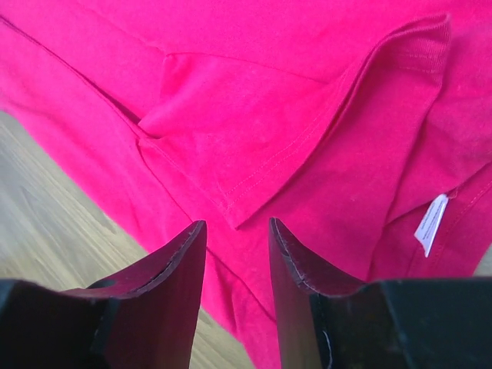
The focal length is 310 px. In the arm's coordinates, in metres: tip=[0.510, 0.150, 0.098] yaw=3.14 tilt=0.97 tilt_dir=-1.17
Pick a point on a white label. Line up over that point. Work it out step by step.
White label: at (426, 232)
Going straight down, the gripper lands at: (280, 215)
Offset right in the image ≈ 0.081 m
Offset up in the image ≈ -0.006 m
Image right, in the arm's axes = (cos(yaw), sin(yaw)) = (cos(3.14), sin(3.14)) = (-1.000, 0.002)
Image up, in the arm's axes = (-sin(yaw), cos(yaw)) = (-0.002, -1.000)
Move = offset right × image right + offset up × image up = 0.081 × (-1.000, 0.002) + (-0.006) × (-0.002, -1.000) = (-0.081, 0.006) m
Goal = tip + move = (0.510, 0.150) + (-0.081, 0.006) = (0.429, 0.156) m
Length of the move = √((-0.081)² + 0.006²) = 0.081 m
Lined up to begin with (within 0.02 m)? 0.081 ≥ 0.02, so no
